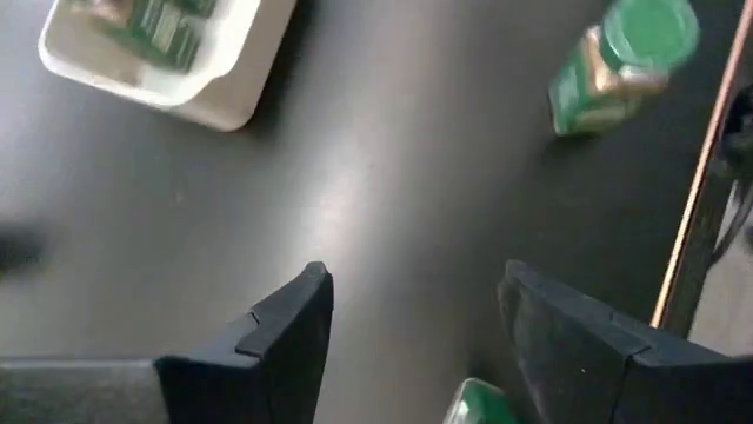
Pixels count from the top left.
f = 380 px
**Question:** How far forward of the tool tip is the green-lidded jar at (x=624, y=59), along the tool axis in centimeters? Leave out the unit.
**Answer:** 13.0

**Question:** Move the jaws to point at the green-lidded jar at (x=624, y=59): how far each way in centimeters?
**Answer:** right 12.5 and up 6.6

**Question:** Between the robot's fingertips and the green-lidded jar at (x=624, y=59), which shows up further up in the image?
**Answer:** the green-lidded jar at (x=624, y=59)

